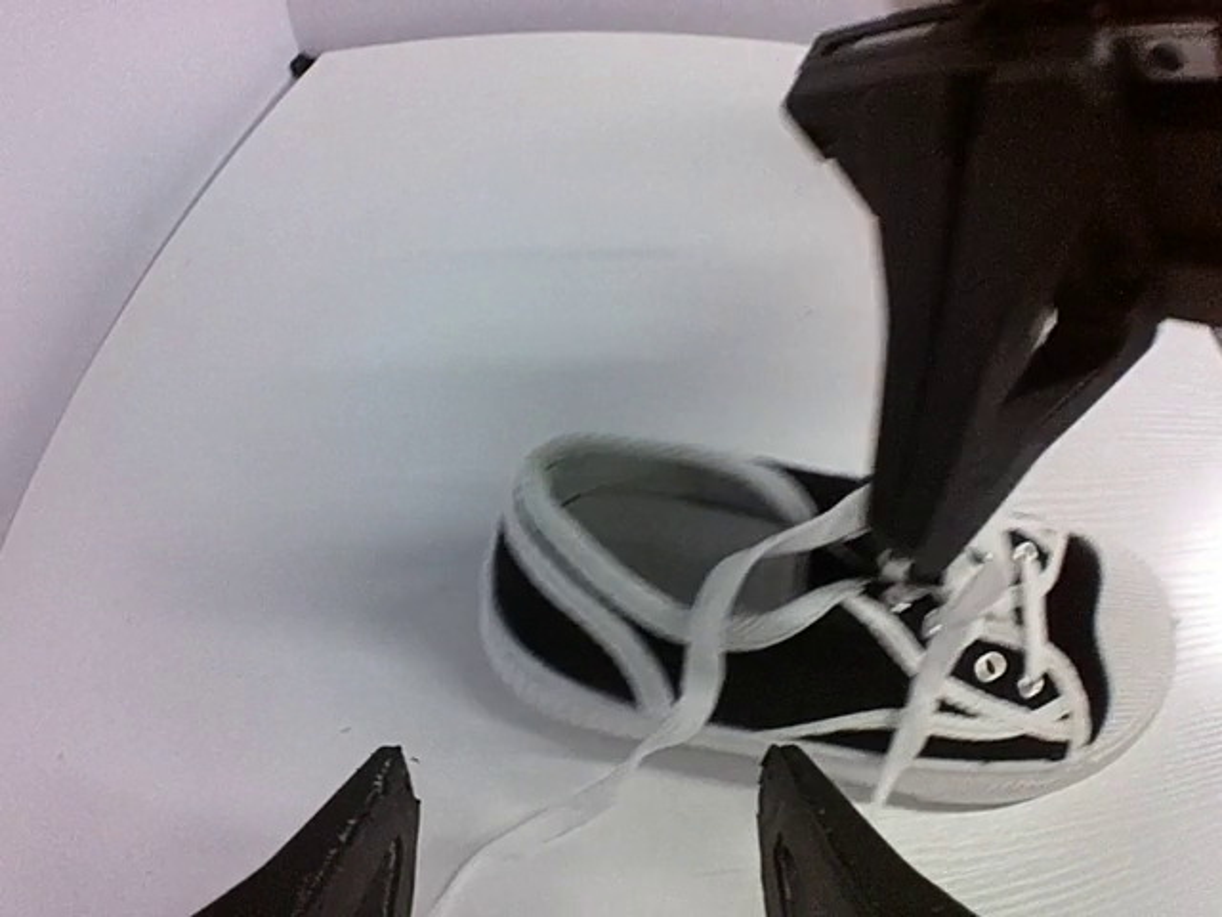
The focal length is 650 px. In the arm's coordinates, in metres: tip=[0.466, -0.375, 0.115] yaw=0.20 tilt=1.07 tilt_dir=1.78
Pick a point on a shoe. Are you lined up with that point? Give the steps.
Shoe: pixel (951, 692)
Where the gripper would land if lowered vertically: (604, 822)
Error right in the picture ≈ 0.096 m
Error up in the picture ≈ 0.022 m
Picture right, in the arm's axes = (cos(yaw), sin(yaw)) = (cos(0.20), sin(0.20)) = (0.980, 0.199)
Picture up, in the arm's axes = (-sin(yaw), cos(yaw)) = (-0.199, 0.980)
Move = error right × picture right + error up × picture up = 0.096 × (0.980, 0.199) + 0.022 × (-0.199, 0.980) = (0.090, 0.041) m
New position = tip + move = (0.466, -0.375) + (0.090, 0.041) = (0.556, -0.334) m
Length of the move = √(0.090² + 0.041²) = 0.099 m
Lined up (within 0.02 m)? 0.099 ≥ 0.02, so no
